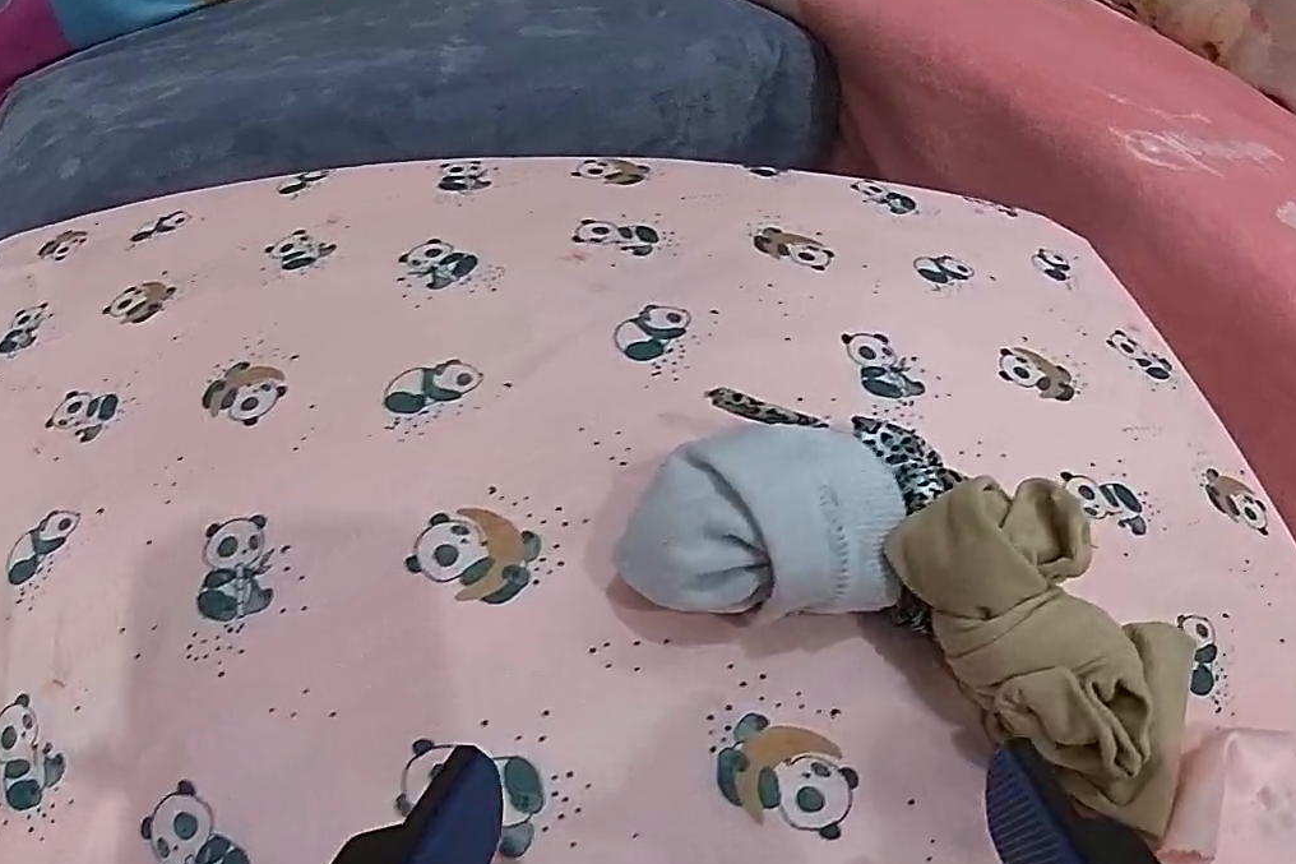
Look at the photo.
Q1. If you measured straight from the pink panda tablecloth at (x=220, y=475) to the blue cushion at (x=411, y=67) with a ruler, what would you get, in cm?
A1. 37.9 centimeters

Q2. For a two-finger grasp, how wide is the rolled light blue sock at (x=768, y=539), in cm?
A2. 6.4 centimeters

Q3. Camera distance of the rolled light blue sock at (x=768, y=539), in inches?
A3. 6.8 inches

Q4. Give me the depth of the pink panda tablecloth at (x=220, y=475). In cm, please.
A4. 20.2 centimeters

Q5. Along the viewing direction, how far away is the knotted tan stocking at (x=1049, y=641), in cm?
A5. 17.0 centimeters

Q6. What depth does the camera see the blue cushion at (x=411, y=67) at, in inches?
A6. 16.7 inches

